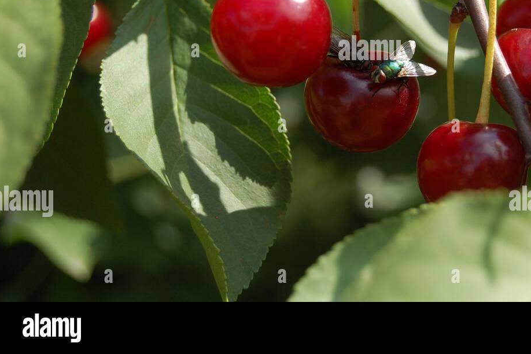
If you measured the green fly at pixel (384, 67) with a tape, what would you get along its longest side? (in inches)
The estimated length of the green fly at pixel (384, 67) is 0.8 in.
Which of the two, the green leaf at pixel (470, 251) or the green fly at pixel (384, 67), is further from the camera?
Seen from the camera, of the green leaf at pixel (470, 251) and the green fly at pixel (384, 67) the further one is the green fly.
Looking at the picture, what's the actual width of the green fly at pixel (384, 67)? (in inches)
The green fly at pixel (384, 67) is approximately 0.4 in in width.
